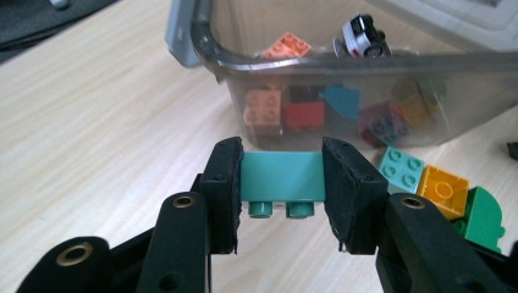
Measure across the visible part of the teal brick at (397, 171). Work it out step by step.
True size ≈ 3.3 cm
Edges: (379, 166), (419, 179)
Size in the image = sqrt((419 - 379)^2 + (179 - 166)^2) = 42 px
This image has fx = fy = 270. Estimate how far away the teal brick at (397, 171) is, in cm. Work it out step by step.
Distance = focal length * true size / size in the image = 270 * 3.3 / 42 = 21.2 cm
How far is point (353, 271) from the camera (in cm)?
20.2
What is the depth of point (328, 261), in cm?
20.6
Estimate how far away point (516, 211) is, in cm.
21.9
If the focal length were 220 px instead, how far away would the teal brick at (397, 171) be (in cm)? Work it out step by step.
Distance = focal length * true size / size in the image = 220 * 3.3 / 42 = 17.3 cm
